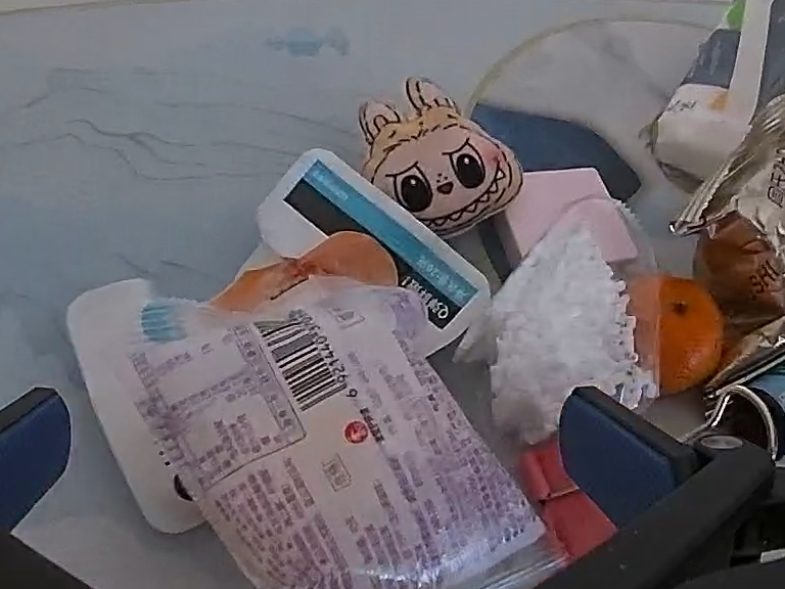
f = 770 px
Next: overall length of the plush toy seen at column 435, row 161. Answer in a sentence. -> A ruler laid along the plush toy seen at column 435, row 161 would read about 57 mm.
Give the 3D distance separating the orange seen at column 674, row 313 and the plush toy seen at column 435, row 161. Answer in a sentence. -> The estimated distance from the plush toy seen at column 435, row 161 to the orange seen at column 674, row 313 is 88 mm.
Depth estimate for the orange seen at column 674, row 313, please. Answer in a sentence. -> The z-distance from the camera to the orange seen at column 674, row 313 is 204 mm.
